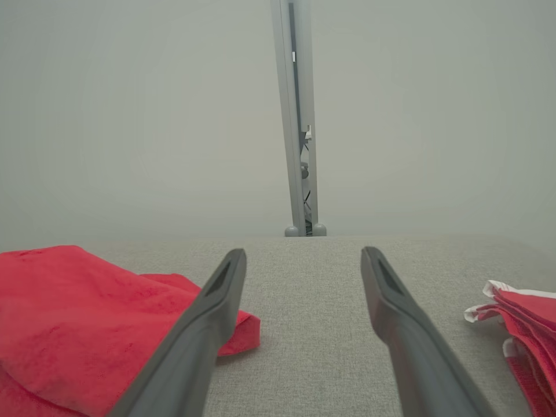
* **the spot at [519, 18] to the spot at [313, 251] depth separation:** 0.102 m
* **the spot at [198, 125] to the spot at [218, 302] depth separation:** 0.629 m
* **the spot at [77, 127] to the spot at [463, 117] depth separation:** 0.115 m
